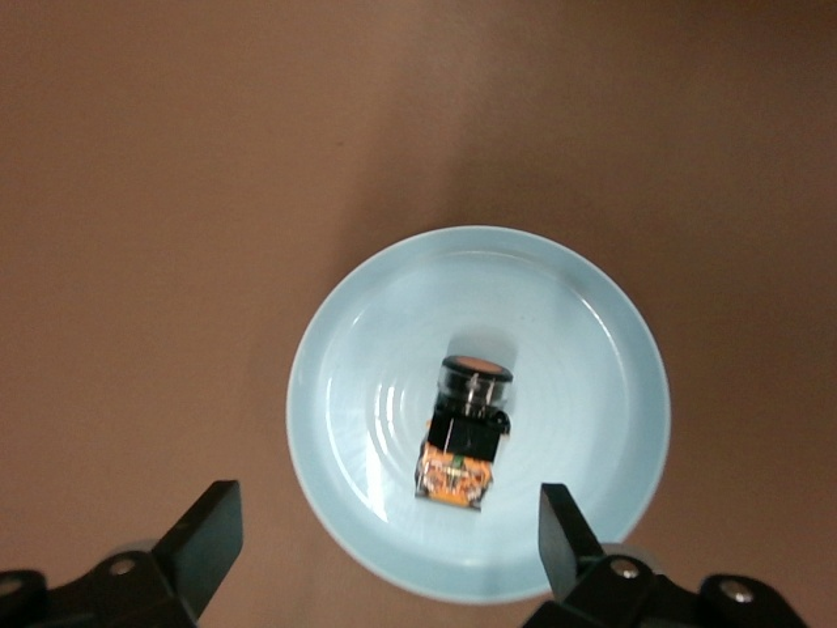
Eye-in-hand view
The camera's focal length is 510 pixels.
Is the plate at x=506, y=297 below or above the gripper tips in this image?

Above

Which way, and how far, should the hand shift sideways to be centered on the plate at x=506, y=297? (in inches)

Right 2.1 inches

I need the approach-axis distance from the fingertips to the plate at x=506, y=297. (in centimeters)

About 9.7 centimeters

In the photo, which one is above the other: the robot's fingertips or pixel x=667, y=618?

The robot's fingertips

